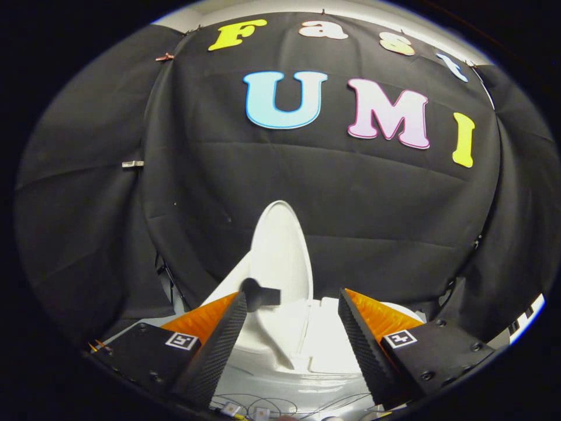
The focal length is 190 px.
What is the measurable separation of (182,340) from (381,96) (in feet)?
2.989

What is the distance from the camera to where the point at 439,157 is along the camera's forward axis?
59.4cm

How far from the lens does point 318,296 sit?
0.873 metres

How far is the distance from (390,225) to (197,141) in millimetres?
921

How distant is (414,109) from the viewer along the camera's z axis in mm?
547

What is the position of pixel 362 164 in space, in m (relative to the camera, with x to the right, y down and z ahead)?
(0.312, -0.207, 0.676)

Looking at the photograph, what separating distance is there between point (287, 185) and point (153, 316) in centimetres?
125.9

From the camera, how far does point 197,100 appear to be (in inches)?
26.09

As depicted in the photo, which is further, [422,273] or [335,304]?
[422,273]

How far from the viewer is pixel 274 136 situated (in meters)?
0.685

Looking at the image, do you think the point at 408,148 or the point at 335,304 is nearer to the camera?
the point at 335,304

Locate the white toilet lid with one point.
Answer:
[280, 248]

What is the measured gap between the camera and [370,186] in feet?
2.275

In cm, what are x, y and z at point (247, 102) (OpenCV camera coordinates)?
(-14.0, -49.7, 64.9)

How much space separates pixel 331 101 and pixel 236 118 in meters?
0.380

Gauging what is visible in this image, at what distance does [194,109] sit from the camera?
67.6 centimetres

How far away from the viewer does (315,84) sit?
0.597m

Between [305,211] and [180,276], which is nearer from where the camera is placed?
[305,211]
